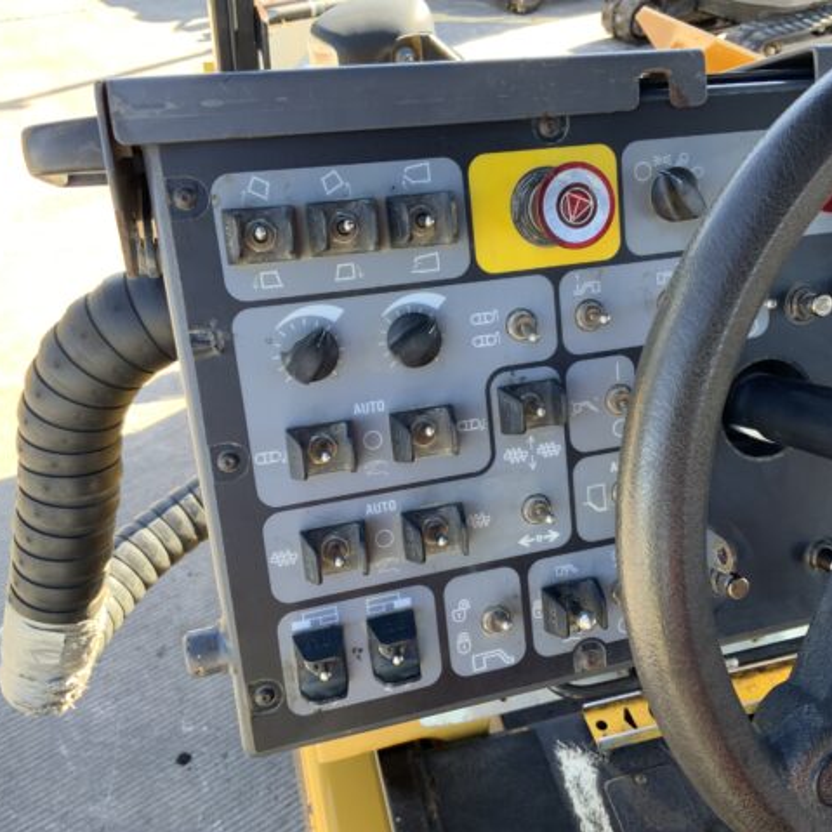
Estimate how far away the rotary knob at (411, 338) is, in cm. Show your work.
Endpoints: (413, 310), (413, 368)
True span ≈ 2.9 cm
Span in pixels = 368 - 310 = 58 px
Focal length ≈ 930 px
Distance from the camera = focal length * true span / span in pixels = 930 * 2.9 / 58 = 46.5 cm
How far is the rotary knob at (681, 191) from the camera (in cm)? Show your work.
Endpoints: (650, 200), (705, 200)
True span ≈ 2.9 cm
Span in pixels = 705 - 650 = 55 px
Distance from the camera = focal length * true span / span in pixels = 930 * 2.9 / 55 = 49.0 cm
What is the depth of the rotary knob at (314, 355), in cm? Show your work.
Endpoints: (287, 373), (337, 339)
True span ≈ 2.9 cm
Span in pixels = sqrt((337 - 287)^2 + (373 - 339)^2) = 60 px
Distance from the camera = focal length * true span / span in pixels = 930 * 2.9 / 60 = 45.0 cm
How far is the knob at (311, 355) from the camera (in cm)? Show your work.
Endpoints: (287, 372), (336, 338)
True span ≈ 2.9 cm
Span in pixels = sqrt((336 - 287)^2 + (372 - 338)^2) = 60 px
Distance from the camera = focal length * true span / span in pixels = 930 * 2.9 / 60 = 45.0 cm
